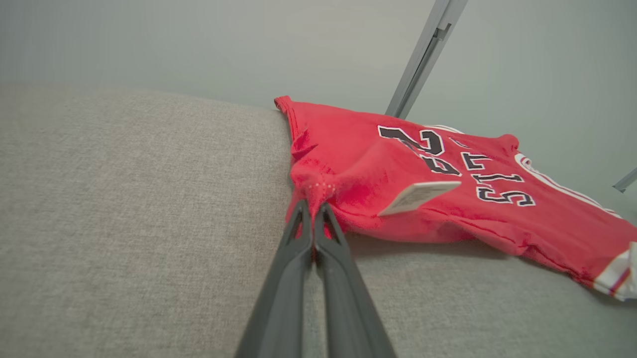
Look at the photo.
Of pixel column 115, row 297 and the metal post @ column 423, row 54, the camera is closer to pixel column 115, row 297.
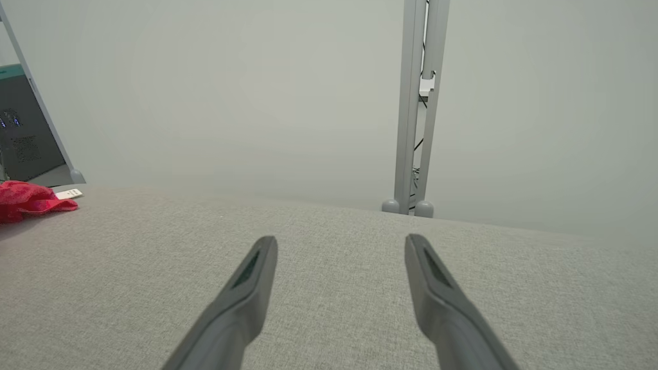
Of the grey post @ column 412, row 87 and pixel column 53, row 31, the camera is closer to the grey post @ column 412, row 87.
